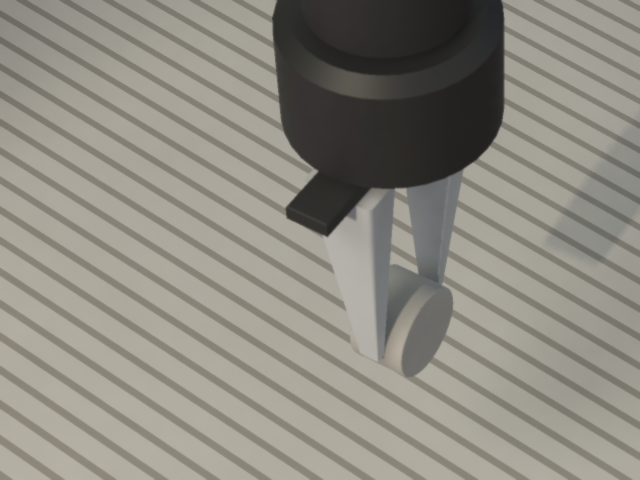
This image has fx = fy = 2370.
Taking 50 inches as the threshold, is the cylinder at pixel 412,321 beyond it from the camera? No.
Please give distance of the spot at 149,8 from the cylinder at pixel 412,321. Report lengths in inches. 12.4 inches.
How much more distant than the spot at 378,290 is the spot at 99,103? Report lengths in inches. 10.0 inches.
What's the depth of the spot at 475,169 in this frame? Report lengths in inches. 39.7 inches.
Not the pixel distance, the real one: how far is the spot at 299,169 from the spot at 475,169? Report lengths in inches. 2.9 inches.
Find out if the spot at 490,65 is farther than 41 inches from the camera No.
